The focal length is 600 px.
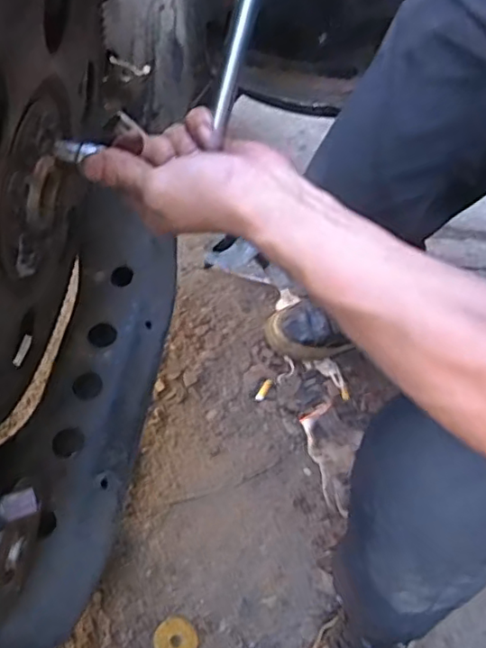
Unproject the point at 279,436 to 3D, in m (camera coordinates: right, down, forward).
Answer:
(0.052, 0.184, 0.968)

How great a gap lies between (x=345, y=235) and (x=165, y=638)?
673 mm

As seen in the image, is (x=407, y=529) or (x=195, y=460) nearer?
(x=407, y=529)

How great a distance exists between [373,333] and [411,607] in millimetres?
273

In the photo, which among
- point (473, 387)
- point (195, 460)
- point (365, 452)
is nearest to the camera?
point (473, 387)

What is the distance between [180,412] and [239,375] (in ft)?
0.390

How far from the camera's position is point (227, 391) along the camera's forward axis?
0.999 meters

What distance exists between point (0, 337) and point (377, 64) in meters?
0.422

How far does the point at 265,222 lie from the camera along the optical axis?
35.4 centimetres

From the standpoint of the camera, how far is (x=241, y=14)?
381 mm

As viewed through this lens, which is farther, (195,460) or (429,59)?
(195,460)

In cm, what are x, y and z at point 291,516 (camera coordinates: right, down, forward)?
(6.8, 29.4, 90.3)

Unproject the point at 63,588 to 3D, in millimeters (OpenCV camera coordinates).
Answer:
(-154, 227, 484)

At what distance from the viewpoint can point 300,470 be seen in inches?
37.24

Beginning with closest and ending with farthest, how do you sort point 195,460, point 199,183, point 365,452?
point 199,183 < point 365,452 < point 195,460

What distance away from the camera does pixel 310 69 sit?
802 mm

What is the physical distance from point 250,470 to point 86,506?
0.435 metres

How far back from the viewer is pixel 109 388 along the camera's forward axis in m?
0.595

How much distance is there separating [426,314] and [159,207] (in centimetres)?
17.0

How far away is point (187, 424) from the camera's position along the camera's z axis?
96.2cm

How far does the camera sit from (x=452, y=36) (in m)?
0.523

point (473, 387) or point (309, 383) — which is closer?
point (473, 387)

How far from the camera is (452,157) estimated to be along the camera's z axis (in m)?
0.558
